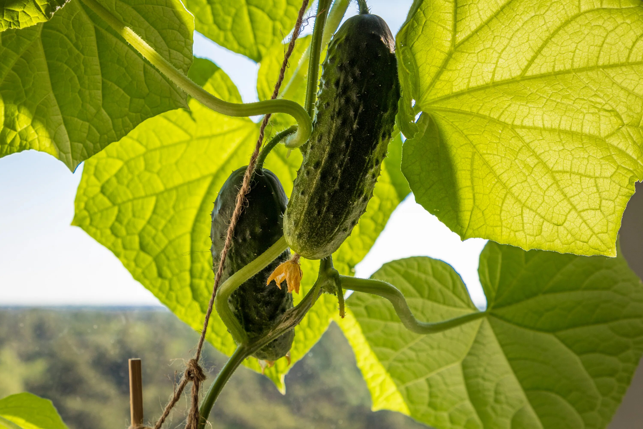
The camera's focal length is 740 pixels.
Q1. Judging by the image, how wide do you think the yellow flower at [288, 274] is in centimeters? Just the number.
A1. 1.5

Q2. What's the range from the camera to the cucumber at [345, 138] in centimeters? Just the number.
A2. 29.6

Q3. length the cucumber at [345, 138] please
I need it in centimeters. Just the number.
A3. 10.0

